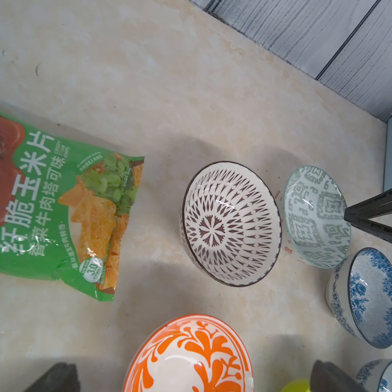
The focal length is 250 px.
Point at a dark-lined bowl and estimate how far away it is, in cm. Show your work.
Pixel: (230, 222)
Edges: (181, 224), (281, 224)
Size in pixels = 281 − 181 = 100 px
Real size ≈ 10.1 cm
Depth = focal length × real size ÷ size in pixels = 250 × 10.1 ÷ 100 = 25.2 cm
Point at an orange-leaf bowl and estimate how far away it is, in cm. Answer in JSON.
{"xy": [187, 381], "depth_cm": 23.3}
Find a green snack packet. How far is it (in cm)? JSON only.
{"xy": [14, 204], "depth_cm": 17.6}
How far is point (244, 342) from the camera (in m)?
0.283
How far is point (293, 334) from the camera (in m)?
0.317
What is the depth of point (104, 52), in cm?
27.1
